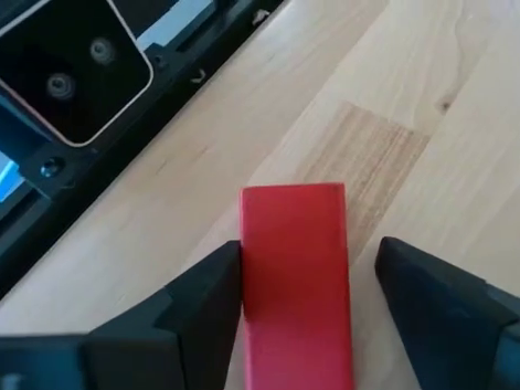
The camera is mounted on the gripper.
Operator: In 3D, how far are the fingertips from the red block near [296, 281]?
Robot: About 19 millimeters.
